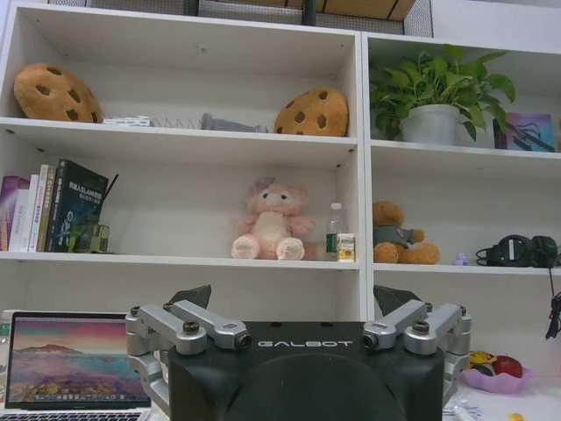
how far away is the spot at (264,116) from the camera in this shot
That's 120 cm.
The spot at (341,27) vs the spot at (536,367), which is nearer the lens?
I'd say the spot at (536,367).
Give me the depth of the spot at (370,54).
Roughly 109 cm.
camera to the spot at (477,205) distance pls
Estimated at 122 cm.
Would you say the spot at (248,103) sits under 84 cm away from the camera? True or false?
False.
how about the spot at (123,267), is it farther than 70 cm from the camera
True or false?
True.
